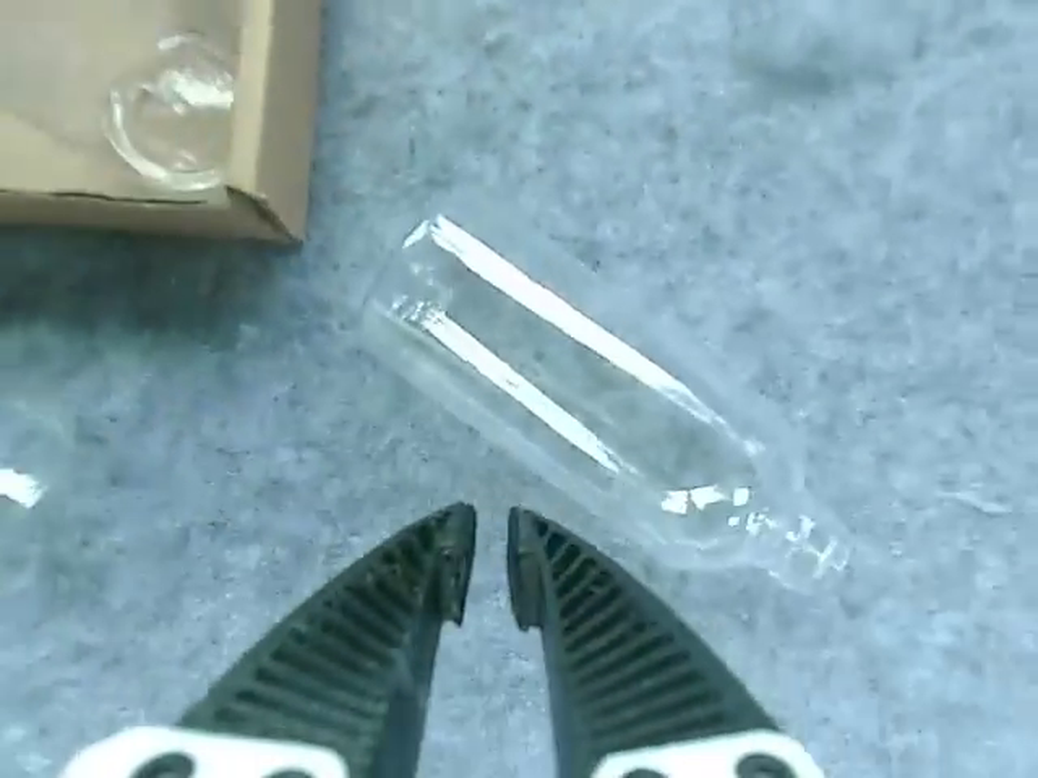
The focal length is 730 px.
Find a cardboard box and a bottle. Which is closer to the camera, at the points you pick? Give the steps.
Cardboard box: pixel (257, 190), depth ≈ 13.5 cm
Bottle: pixel (604, 397), depth ≈ 17.6 cm
Compare the depths: 13.5 < 17.6
Closer: cardboard box
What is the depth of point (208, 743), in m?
0.071
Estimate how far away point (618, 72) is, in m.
0.176
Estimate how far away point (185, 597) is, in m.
0.174
